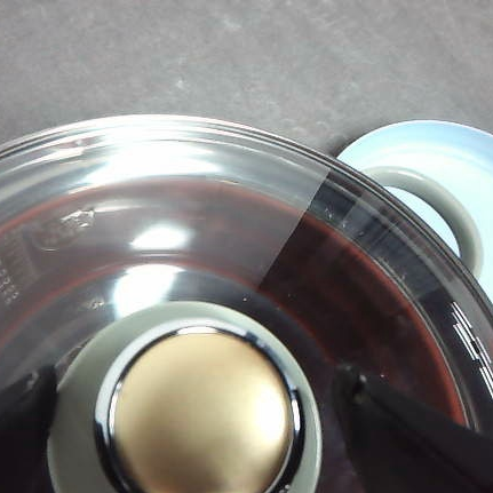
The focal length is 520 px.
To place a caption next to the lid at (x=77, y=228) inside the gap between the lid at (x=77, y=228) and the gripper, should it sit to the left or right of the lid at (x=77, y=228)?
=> Right
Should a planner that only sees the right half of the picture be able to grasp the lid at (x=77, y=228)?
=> No
